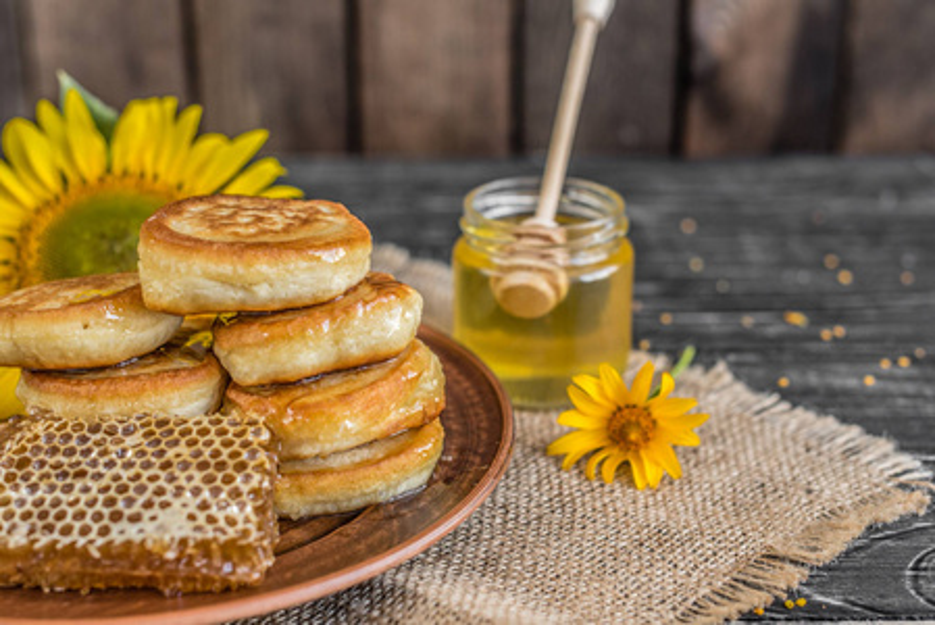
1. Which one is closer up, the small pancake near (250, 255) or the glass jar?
The small pancake.
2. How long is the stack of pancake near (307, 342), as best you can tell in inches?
4.3 inches.
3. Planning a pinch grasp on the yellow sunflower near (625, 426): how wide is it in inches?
2.0 inches.
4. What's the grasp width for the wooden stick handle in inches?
0.3 inches.
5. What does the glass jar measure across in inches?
2.6 inches.
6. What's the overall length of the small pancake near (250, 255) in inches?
2.7 inches.
